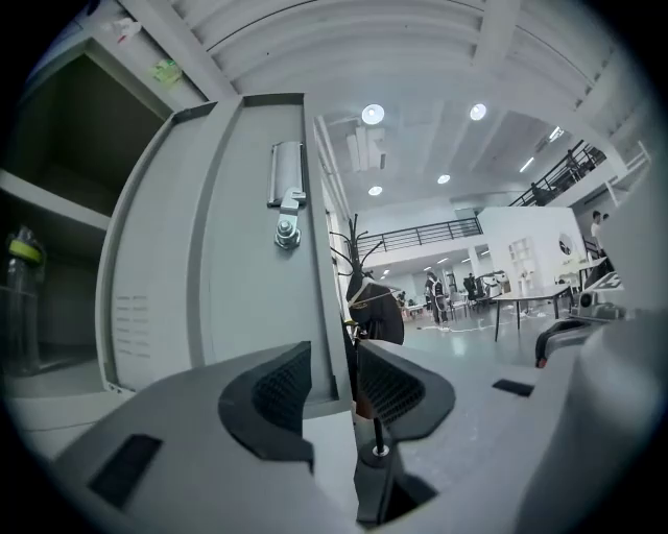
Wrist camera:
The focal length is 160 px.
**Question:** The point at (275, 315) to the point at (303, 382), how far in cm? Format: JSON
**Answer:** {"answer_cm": 5.5}

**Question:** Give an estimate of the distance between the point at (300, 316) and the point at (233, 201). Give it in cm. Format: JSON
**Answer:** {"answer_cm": 12.8}

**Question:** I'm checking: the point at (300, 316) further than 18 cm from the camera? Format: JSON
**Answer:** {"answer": false}

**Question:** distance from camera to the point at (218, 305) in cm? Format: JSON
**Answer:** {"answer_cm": 11.5}

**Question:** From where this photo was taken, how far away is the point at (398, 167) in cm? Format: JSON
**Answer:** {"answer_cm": 456.2}

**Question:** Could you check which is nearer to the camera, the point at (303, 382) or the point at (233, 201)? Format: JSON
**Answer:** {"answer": "point at (303, 382)"}

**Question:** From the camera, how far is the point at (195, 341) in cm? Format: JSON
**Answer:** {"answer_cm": 10.4}

